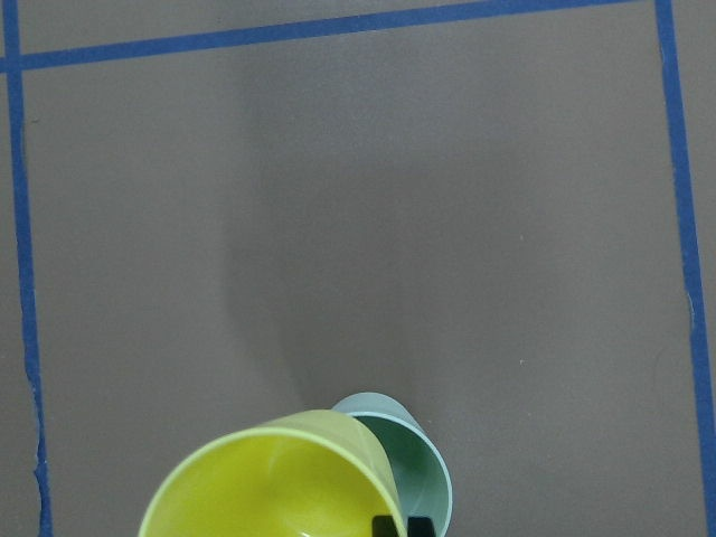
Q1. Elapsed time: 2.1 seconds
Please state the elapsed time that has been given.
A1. The elapsed time is 2.1 seconds.

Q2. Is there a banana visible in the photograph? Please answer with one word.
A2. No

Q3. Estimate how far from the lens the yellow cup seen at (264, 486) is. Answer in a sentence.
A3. The depth is 20.1 cm.

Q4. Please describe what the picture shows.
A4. The picture shows a yellow cup and a pale green cup close together near the bottom of a grey surface marked with blue lines.

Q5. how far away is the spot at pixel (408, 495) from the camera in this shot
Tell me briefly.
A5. Roughly 29.6 cm from the viewpoint.

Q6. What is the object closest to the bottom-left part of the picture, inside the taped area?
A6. It is a yellow cup.

